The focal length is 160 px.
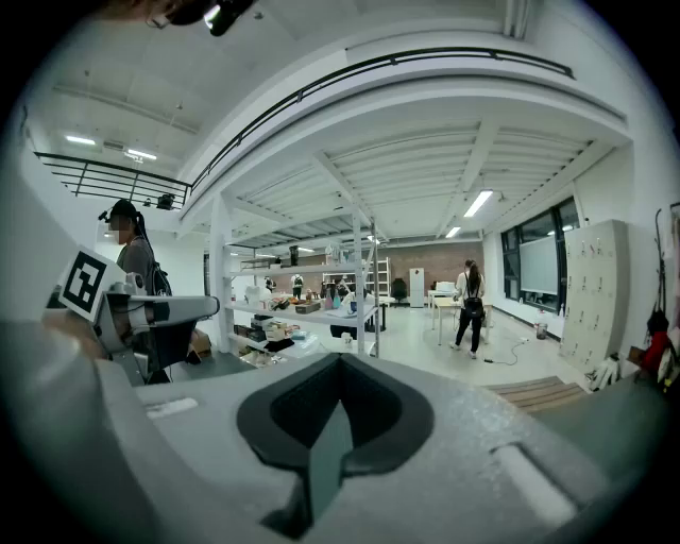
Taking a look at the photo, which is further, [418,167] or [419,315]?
[419,315]

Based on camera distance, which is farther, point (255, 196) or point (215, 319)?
point (255, 196)

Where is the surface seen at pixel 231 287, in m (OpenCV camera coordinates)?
(-1.548, 0.197, 2.012)

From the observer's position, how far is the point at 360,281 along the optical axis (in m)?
1.122

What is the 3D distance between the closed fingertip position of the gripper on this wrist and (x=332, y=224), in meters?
1.518

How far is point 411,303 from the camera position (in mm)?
5829

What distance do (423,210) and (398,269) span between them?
8.680 ft

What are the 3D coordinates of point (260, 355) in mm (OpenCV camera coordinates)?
(-1148, 1177, 2027)

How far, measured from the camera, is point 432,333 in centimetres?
321.0

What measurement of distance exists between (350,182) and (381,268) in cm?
401.7

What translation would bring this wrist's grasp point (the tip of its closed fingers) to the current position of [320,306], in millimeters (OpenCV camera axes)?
(-195, 274, 1454)

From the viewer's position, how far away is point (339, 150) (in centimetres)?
174.5

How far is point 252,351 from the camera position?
215.4cm

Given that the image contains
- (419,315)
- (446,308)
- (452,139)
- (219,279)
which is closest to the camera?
(452,139)

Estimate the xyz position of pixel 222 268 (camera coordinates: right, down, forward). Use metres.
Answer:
(-1.643, -0.073, 1.944)

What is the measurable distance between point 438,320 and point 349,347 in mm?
3666

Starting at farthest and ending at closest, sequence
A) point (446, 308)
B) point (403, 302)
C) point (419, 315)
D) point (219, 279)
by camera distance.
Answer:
point (403, 302), point (419, 315), point (446, 308), point (219, 279)

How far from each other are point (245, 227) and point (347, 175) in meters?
3.577

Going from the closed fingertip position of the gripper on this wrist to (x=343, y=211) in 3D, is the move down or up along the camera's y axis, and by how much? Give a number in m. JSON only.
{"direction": "up", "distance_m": 0.520}

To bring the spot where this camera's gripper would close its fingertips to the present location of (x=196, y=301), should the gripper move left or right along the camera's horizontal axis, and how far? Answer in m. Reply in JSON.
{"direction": "left", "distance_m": 0.165}

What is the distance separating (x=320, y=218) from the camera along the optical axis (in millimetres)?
1262

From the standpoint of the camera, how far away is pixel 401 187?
8.515 feet

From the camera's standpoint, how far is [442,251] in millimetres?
5057

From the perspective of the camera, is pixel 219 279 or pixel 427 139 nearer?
pixel 427 139

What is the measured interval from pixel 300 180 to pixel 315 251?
288.7cm

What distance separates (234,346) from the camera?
1.992 meters

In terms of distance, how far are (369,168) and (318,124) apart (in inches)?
45.75
